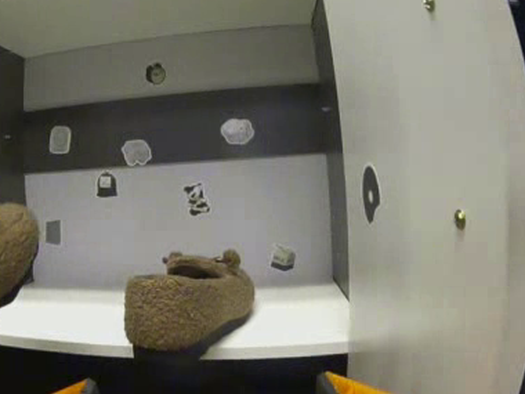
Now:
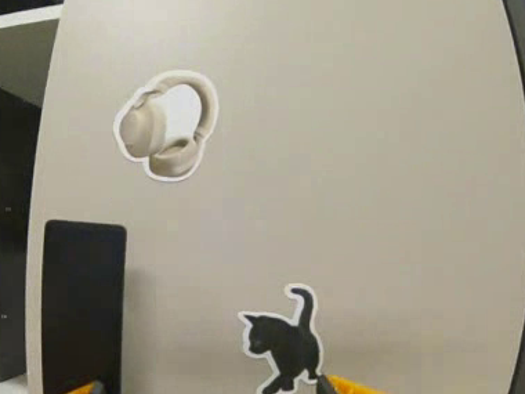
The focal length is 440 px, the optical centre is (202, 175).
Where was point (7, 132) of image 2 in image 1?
[3, 77]
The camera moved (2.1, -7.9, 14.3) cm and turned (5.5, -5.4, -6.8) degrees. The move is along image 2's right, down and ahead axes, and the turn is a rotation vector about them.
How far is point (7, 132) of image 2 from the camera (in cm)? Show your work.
In image 1: (3, 77)
Lens distortion: too large to triangulate
Depth ≈ 54.7 cm
